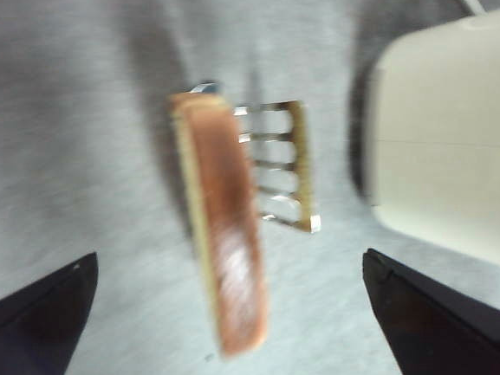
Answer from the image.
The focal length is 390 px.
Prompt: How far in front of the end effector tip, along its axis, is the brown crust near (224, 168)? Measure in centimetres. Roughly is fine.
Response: 2 cm or so.

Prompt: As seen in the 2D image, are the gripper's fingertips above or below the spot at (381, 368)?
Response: In the 2D image, the gripper's fingertips are above the spot at (381, 368).

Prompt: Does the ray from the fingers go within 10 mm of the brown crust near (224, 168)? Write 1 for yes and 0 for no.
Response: 0

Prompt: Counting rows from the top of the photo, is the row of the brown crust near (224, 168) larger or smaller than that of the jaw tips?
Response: The row number is smaller for the brown crust near (224, 168).

